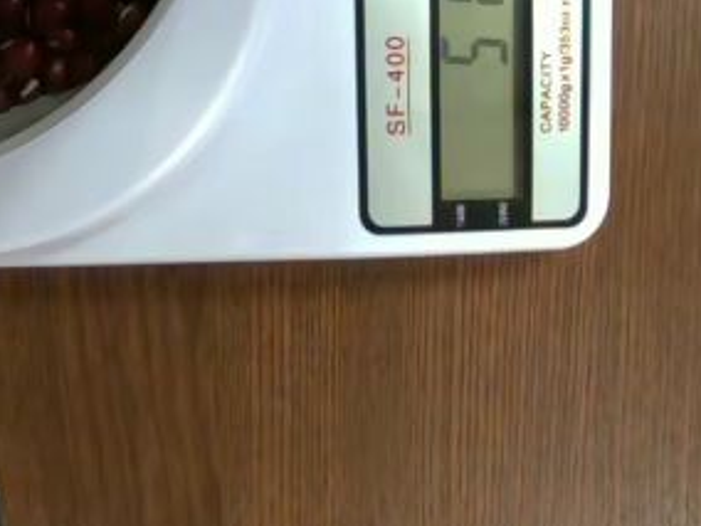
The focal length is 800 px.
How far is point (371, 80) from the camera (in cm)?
18.5
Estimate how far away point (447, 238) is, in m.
0.192
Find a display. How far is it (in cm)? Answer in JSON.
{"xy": [480, 164], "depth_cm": 19.2}
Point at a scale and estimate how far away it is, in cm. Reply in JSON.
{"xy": [349, 112], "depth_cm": 18.5}
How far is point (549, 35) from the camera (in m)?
0.191
